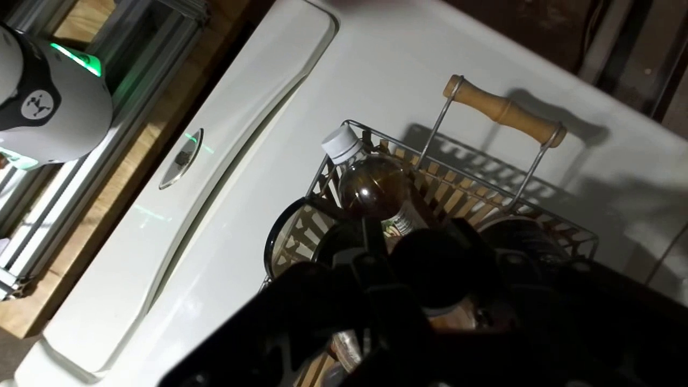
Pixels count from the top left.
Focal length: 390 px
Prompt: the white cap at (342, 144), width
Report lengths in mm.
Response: Approx. 30 mm.

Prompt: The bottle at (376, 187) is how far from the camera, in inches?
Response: Approx. 13.3 in.

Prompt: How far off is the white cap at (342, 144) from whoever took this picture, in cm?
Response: Approx. 33.2 cm.

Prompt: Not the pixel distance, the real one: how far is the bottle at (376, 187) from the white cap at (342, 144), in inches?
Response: Approx. 1.8 in.

